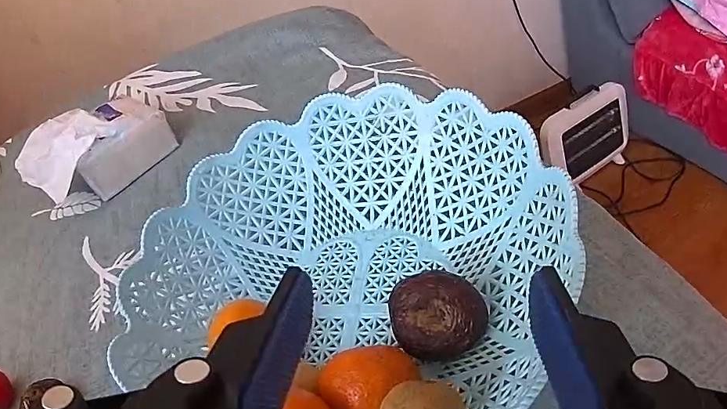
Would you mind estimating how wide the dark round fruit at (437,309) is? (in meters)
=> Roughly 0.039 meters.
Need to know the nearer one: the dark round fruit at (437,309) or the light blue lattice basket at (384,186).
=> The dark round fruit.
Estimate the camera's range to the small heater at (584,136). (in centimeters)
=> Roughly 126.8 centimeters.
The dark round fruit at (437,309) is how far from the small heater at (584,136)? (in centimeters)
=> Roughly 118.0 centimeters.
